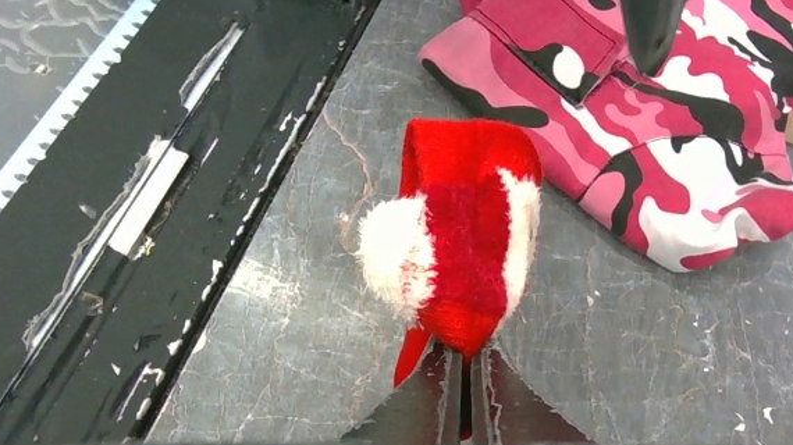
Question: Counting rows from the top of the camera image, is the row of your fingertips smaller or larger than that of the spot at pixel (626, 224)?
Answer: Larger

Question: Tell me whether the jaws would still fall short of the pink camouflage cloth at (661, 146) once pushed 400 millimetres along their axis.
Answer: Nope

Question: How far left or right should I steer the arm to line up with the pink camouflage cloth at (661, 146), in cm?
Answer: Right by 12.8 centimetres

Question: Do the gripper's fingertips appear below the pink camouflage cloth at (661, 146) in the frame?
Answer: Yep

